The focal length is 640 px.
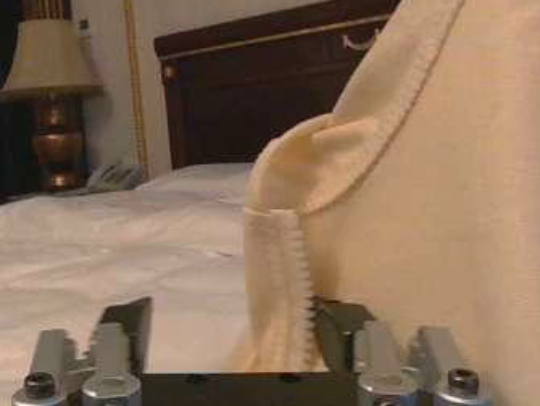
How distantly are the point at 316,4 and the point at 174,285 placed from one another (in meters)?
1.454

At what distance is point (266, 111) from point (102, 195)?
2.403ft

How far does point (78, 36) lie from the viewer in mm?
2653

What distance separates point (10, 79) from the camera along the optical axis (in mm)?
2528

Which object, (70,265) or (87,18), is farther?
(87,18)

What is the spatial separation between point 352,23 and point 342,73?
0.526 ft

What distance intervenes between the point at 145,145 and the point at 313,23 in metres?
0.954

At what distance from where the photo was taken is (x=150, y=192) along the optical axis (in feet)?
6.155

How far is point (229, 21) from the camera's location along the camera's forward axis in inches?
90.29

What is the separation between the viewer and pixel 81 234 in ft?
4.521

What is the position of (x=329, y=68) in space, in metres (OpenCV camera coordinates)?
(0.194, -0.446, 2.119)

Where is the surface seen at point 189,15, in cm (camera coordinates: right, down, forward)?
(-31.8, -74.4, 246.8)

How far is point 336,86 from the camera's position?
2.111 m

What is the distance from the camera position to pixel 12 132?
3.611 m

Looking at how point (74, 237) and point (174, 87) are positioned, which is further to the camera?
point (174, 87)

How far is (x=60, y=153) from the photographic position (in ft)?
8.589

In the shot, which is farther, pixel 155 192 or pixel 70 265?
pixel 155 192
